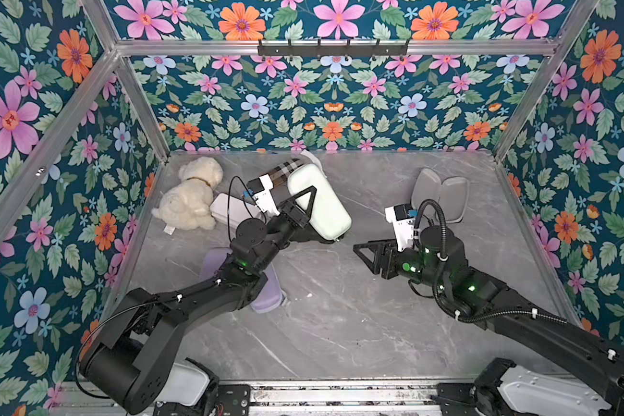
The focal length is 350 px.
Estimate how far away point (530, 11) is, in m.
0.894
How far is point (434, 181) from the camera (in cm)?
114.0
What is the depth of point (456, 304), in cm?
58.5
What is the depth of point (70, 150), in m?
0.821
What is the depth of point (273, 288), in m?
0.893
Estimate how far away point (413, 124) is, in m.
1.186
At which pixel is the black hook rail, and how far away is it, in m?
(348, 50), 0.943 m
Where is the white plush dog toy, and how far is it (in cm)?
(185, 203), 98.1 cm
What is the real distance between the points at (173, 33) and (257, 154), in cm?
46.3
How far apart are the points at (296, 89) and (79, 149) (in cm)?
59.7
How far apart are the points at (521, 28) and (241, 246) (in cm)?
90.5
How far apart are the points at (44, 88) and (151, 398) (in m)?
0.661
